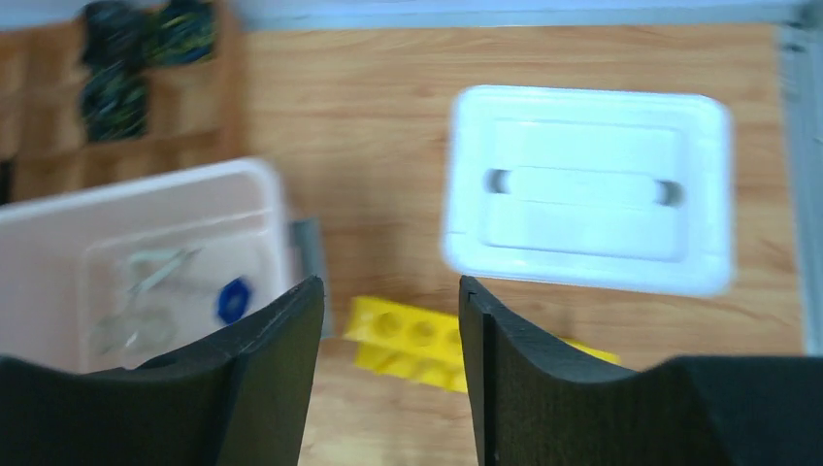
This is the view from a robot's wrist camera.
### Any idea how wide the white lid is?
About 30.3 centimetres

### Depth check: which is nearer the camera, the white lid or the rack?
The rack

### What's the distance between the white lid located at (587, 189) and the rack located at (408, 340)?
About 26.0 centimetres

